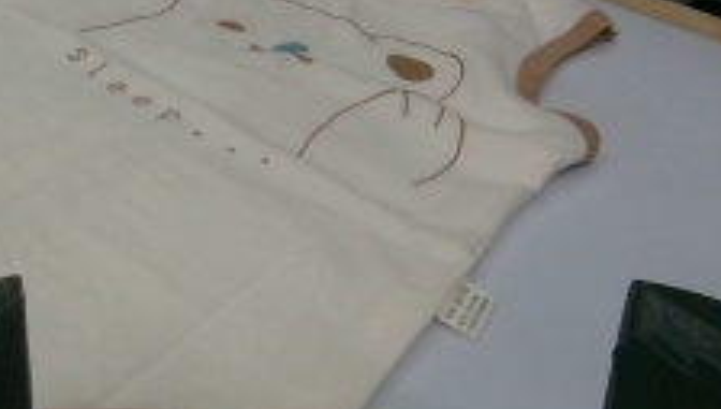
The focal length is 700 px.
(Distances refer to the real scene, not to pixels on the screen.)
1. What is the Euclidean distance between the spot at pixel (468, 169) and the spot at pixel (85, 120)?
14.1cm
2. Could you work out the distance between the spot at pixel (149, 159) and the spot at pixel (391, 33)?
15.3cm
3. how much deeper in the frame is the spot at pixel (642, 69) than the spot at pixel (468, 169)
9.9cm
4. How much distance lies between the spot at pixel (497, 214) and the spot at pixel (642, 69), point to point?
16.0cm
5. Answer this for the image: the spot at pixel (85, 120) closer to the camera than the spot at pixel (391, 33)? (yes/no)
yes
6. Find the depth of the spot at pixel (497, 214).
24.9cm
